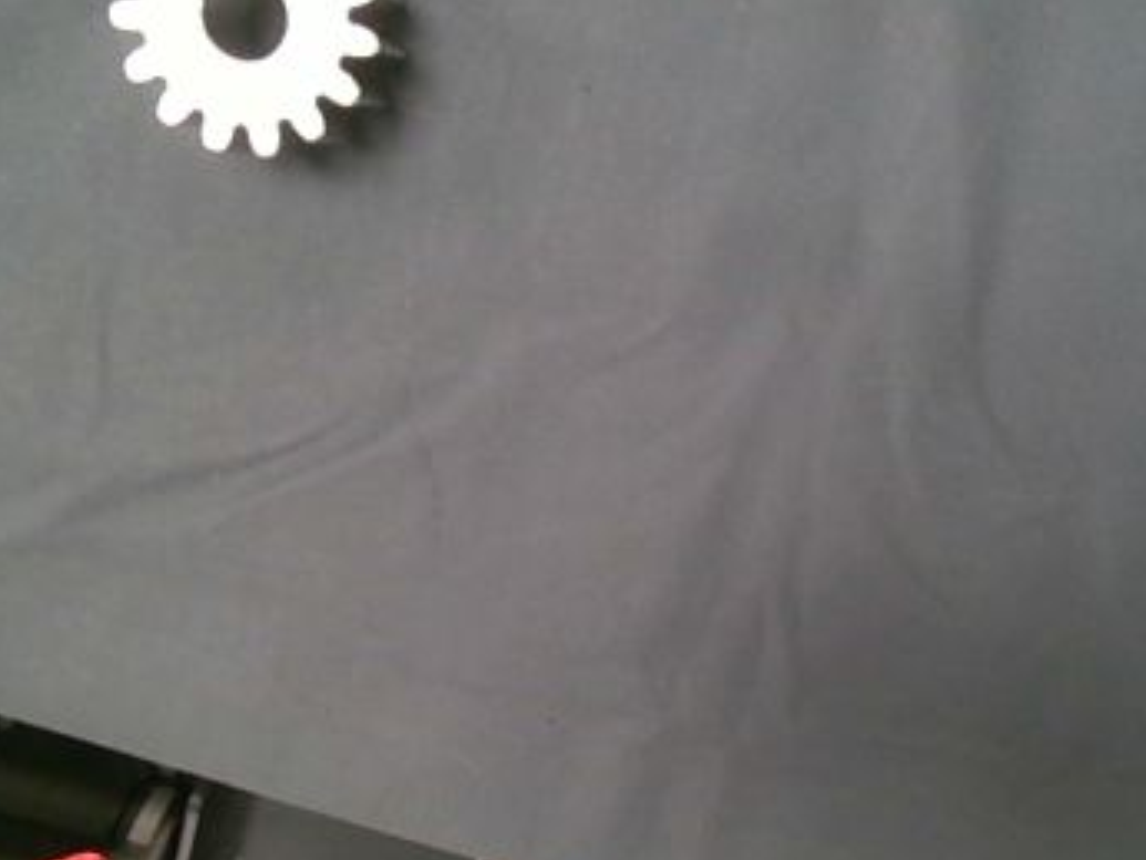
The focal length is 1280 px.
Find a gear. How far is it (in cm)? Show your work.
Position in the image: (244, 1)
Opposite edges: (111, 20), (366, 5)
Size in pixels = √((366 − 111)² + (20 − 5)²) = 255 px
Real size ≈ 5.1 cm
Distance = focal length × real size ÷ size in pixels = 1280 × 5.1 ÷ 255 = 25.6 cm
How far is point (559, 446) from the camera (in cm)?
29.6
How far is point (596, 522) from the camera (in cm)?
30.1
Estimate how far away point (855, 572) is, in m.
0.308
